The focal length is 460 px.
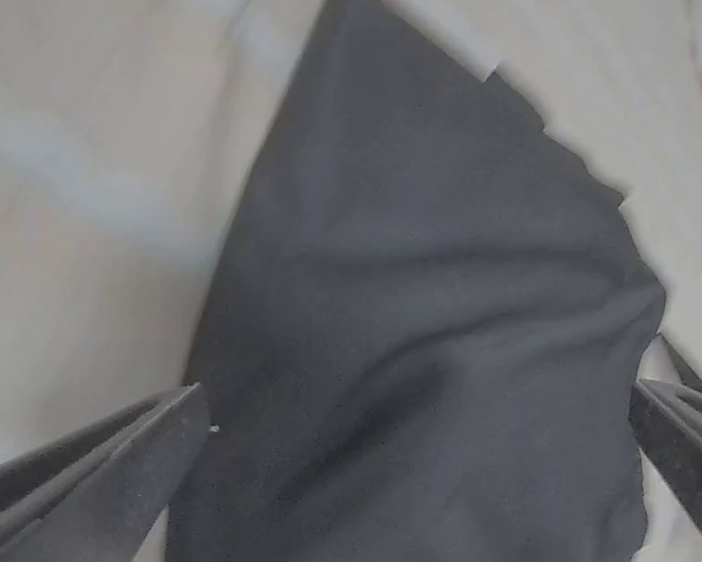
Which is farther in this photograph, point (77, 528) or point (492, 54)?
point (492, 54)

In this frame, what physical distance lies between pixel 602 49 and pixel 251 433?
0.397 meters

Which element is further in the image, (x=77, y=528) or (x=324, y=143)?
(x=324, y=143)

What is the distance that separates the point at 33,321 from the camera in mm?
111

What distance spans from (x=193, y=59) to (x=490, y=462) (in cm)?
19.4

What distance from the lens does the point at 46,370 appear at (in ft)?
0.371

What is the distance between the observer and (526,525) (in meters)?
0.212

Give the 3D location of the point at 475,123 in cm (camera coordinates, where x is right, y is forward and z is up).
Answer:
(4.9, 17.2, 6.2)

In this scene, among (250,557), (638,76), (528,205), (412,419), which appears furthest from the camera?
(638,76)

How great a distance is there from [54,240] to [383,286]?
0.095m

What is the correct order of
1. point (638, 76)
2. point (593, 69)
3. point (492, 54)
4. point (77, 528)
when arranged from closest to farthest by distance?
point (77, 528), point (492, 54), point (593, 69), point (638, 76)

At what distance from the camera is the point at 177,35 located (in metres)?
0.131

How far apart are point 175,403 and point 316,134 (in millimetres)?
89

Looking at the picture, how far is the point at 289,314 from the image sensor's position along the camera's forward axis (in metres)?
0.135

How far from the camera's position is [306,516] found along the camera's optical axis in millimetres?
141

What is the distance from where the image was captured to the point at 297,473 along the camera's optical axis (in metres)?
0.138

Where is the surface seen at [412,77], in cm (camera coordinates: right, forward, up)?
(2.2, 15.9, 7.5)

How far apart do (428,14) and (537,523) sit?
10.25 inches

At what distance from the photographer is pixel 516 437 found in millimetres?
200

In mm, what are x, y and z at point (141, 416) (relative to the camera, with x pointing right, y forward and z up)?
(-39, 86, -26)

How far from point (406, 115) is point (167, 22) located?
8.8 centimetres

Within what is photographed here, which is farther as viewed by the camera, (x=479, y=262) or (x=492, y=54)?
(x=492, y=54)

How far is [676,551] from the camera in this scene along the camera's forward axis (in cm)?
41.3
